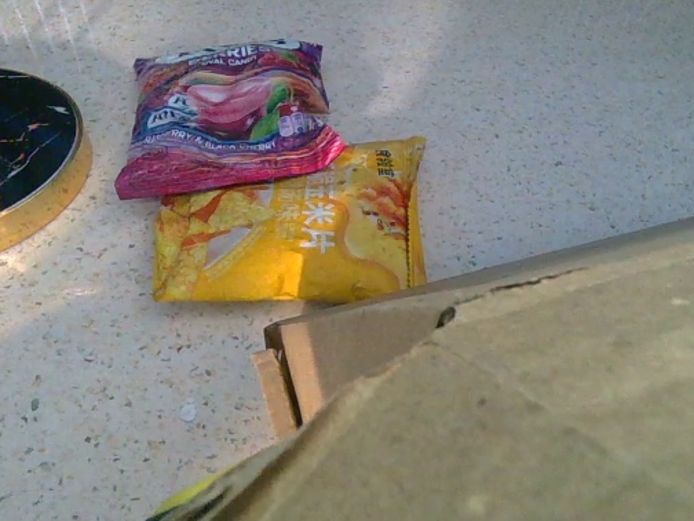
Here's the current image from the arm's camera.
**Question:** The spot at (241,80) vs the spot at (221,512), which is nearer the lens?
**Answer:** the spot at (221,512)

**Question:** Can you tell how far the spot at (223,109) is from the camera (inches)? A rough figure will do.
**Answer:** around 12 inches

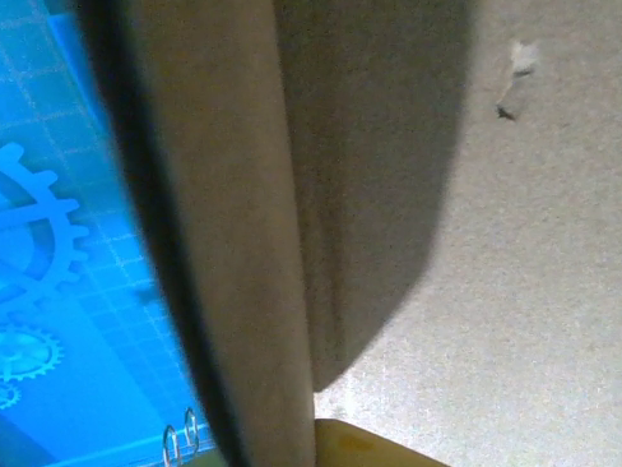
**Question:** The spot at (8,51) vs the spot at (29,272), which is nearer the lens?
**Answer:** the spot at (8,51)

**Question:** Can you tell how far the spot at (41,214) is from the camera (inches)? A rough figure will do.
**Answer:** around 19 inches

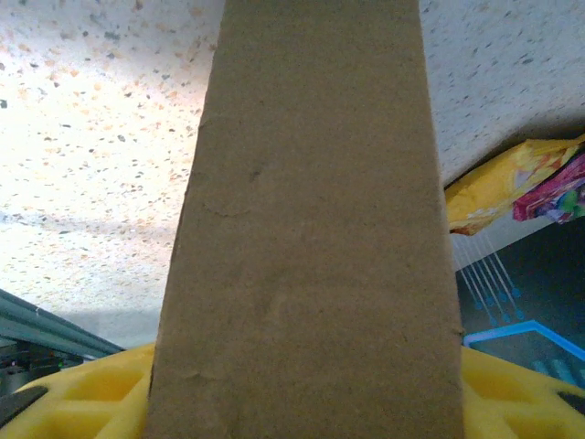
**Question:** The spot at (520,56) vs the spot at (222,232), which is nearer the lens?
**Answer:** the spot at (222,232)

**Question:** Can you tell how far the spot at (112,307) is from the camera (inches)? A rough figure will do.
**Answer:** around 14 inches

